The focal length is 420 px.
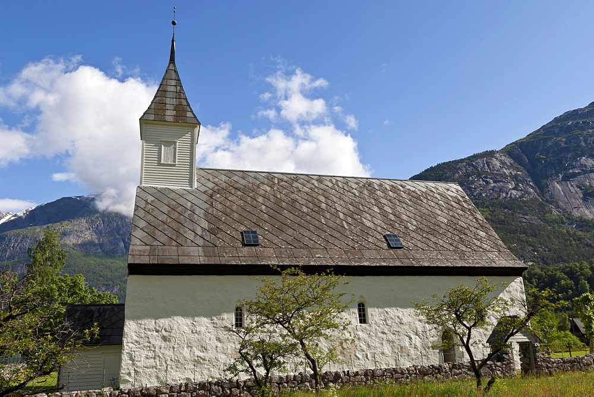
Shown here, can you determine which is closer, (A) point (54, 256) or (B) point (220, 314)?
(B) point (220, 314)

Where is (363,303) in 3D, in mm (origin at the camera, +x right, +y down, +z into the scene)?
(2687, 4253, 17188)

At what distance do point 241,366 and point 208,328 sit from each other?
5.75 ft

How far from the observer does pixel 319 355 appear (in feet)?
50.4

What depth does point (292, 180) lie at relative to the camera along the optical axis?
22.6 m

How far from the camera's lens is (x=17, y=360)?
58.9ft

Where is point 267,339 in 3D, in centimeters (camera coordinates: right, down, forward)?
(-108, 514, 1549)

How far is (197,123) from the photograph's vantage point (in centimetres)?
2080

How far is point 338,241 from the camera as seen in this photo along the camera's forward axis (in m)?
18.4

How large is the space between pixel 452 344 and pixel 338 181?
37.6 feet

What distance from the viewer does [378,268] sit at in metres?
17.6

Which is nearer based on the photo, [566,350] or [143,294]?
[143,294]

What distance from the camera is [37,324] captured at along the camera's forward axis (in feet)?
29.5

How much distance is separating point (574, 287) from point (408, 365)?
7677 centimetres

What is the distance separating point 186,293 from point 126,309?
2.05 metres

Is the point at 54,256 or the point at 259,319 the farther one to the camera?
the point at 54,256

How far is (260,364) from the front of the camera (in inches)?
567

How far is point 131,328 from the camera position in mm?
14461

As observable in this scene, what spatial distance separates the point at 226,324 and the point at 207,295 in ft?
4.13

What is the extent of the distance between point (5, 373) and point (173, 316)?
19.9ft

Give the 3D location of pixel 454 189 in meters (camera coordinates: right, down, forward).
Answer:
(9.43, -0.52, 25.44)

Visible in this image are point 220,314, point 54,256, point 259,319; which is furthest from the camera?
point 54,256

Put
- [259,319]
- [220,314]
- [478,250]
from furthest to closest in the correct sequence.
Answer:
1. [478,250]
2. [220,314]
3. [259,319]
